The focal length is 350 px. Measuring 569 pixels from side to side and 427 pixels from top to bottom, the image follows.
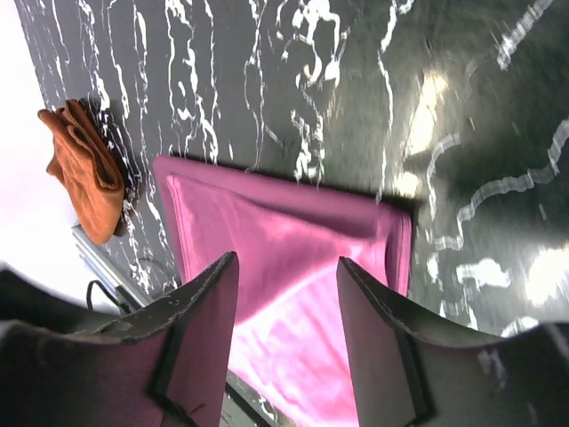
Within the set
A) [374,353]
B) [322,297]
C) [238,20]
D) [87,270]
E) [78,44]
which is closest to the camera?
[374,353]

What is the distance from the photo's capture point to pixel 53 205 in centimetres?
68.0

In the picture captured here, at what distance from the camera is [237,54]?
22.2 centimetres

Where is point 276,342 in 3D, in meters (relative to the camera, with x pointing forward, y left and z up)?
(0.309, 0.010, -0.112)

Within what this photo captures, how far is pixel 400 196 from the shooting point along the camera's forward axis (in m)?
0.179

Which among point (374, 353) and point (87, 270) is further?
point (87, 270)

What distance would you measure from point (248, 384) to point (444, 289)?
290 mm

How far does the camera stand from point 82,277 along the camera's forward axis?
0.796m

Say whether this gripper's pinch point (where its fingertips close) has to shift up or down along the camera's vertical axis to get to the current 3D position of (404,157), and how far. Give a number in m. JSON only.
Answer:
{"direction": "up", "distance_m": 0.049}

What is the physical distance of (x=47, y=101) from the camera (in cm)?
53.2

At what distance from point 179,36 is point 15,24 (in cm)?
43.1

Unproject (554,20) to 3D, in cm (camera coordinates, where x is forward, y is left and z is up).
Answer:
(11.6, -9.0, 6.7)

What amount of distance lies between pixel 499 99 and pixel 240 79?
0.504 feet

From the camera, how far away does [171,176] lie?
312 millimetres

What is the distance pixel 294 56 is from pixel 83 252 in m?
0.704

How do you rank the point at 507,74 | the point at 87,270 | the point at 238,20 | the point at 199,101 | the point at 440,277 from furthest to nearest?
the point at 87,270 > the point at 199,101 > the point at 238,20 > the point at 440,277 > the point at 507,74

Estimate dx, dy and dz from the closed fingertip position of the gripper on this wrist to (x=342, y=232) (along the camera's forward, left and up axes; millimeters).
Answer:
(48, -33, 11)

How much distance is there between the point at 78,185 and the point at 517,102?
1.724 ft

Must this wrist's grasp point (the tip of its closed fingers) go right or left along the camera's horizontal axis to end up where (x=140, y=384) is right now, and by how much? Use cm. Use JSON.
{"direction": "left", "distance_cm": 2.2}

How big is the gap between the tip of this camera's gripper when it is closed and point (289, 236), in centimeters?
9.2

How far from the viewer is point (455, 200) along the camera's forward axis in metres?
0.161

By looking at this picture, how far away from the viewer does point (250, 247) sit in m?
0.283

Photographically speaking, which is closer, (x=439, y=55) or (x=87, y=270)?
(x=439, y=55)

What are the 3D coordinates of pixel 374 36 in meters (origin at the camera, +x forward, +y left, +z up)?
(0.159, -0.040, 0.083)

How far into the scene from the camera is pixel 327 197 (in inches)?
8.13

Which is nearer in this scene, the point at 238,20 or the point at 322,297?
the point at 238,20

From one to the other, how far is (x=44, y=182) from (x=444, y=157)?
0.723 m
